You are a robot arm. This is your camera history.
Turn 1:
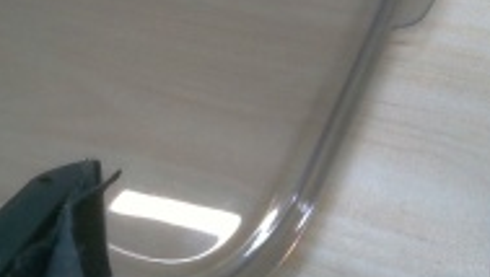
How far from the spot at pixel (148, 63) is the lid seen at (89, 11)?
4.3 cm.
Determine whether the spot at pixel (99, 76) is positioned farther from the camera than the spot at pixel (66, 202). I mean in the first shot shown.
Yes.
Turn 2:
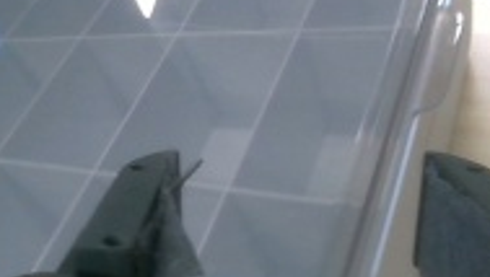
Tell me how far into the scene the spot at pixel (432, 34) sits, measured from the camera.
17.1 cm.
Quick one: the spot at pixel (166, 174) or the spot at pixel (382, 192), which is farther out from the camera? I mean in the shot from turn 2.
The spot at pixel (382, 192).
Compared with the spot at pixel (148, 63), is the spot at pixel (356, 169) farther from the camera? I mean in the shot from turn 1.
No.
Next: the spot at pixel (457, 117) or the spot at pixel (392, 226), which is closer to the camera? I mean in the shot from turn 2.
The spot at pixel (392, 226).
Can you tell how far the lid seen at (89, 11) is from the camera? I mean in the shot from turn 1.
22.0 cm.
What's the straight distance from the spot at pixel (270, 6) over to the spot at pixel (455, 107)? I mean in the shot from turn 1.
7.2 cm.
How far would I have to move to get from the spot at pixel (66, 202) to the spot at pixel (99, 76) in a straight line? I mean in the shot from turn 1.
12.2 cm.
